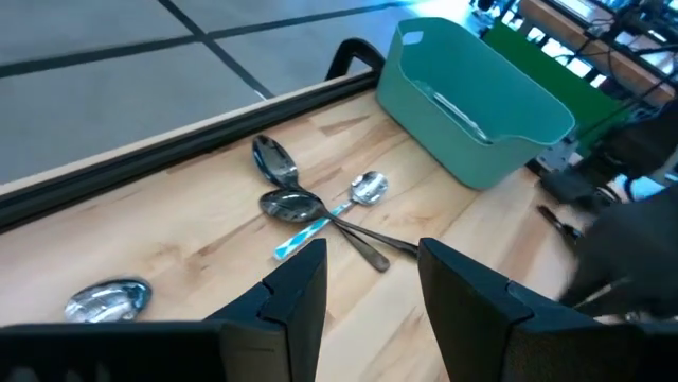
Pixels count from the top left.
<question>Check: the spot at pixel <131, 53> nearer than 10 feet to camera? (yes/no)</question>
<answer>yes</answer>
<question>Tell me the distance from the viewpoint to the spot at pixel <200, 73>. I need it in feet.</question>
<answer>5.7 feet</answer>
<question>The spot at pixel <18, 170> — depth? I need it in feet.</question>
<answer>3.7 feet</answer>
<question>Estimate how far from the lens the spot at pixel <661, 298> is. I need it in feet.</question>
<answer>0.7 feet</answer>
